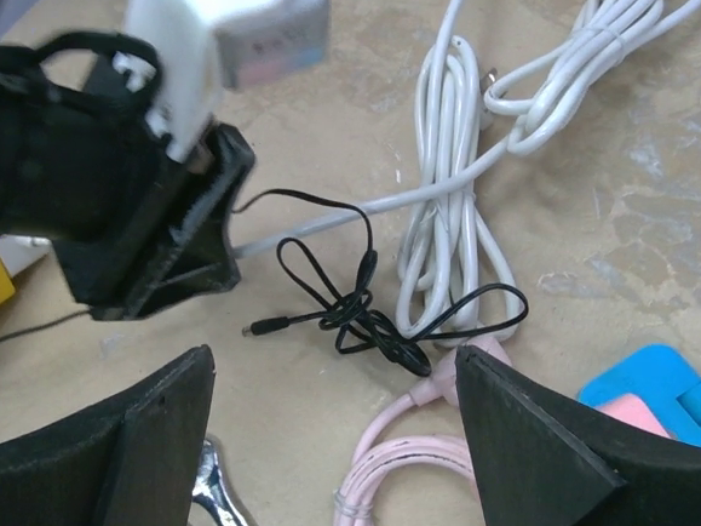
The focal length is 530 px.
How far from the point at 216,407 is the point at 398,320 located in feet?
0.383

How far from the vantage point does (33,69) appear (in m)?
0.169

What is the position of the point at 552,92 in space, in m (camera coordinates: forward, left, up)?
(0.259, -0.099, 0.083)

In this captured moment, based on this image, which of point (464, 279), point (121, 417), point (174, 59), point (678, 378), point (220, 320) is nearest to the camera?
point (121, 417)

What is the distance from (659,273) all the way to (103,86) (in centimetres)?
27.0

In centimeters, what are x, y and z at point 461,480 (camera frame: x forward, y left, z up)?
(25.4, -5.4, -10.6)

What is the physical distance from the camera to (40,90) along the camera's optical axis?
169 millimetres

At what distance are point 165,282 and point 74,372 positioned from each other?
0.139m

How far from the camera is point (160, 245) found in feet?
0.699

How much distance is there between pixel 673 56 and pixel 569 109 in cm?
10.9

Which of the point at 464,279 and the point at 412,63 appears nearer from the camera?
the point at 464,279

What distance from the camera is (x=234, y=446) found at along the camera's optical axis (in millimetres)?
288

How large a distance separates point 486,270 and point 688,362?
0.104 metres

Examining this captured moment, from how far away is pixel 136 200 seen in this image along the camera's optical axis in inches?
7.70

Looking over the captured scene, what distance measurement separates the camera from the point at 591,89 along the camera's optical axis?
1.040 ft

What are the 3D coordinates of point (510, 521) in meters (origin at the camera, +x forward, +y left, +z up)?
(0.105, -0.032, -0.052)

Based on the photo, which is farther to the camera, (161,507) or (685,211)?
(685,211)

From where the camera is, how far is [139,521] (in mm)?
92

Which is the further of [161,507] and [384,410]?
[384,410]

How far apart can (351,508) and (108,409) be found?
0.179 meters

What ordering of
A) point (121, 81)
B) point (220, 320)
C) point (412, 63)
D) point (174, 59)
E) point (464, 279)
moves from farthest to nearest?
1. point (412, 63)
2. point (220, 320)
3. point (464, 279)
4. point (121, 81)
5. point (174, 59)

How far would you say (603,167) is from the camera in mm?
296

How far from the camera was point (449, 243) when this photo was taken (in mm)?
286
